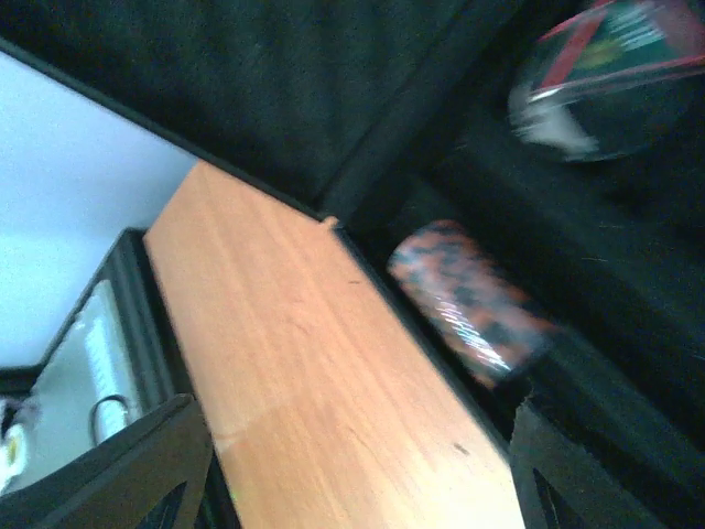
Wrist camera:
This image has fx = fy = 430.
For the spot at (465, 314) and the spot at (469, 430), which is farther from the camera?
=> The spot at (469, 430).
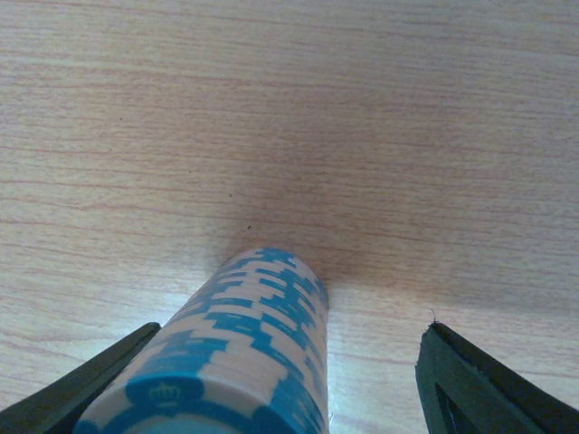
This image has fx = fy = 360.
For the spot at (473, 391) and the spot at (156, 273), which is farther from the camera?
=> The spot at (156, 273).
